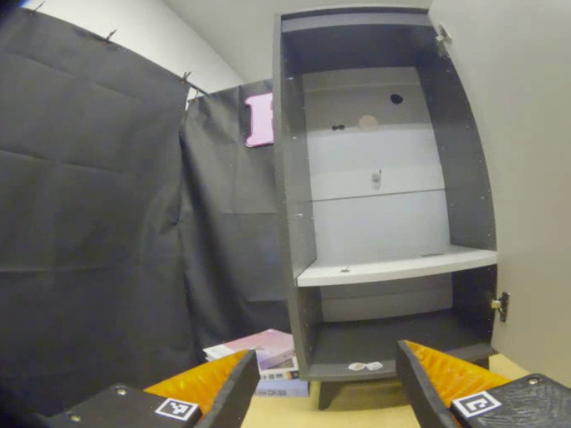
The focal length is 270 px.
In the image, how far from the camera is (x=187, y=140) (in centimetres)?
126.3

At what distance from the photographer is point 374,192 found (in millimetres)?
697

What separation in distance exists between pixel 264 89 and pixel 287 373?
1355 millimetres

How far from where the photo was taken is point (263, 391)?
528mm

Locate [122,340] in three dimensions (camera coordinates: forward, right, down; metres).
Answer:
(0.770, -0.637, 0.541)

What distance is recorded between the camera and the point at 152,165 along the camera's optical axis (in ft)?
3.597

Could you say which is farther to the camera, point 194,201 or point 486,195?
point 194,201

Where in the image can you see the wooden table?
[359, 423]

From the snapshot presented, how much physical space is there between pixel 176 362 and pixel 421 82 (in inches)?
58.71

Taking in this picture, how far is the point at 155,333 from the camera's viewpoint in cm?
89.2

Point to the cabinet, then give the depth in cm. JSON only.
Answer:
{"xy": [292, 197], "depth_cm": 47.4}

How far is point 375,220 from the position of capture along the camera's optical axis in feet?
2.272

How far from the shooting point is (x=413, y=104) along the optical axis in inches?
26.57

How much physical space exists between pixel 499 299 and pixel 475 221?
20.9 cm

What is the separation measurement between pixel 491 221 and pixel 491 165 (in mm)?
122

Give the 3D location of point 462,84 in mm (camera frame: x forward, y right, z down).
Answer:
(395, 353, -301)

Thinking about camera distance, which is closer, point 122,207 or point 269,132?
point 122,207

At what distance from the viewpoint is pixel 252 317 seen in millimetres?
1059
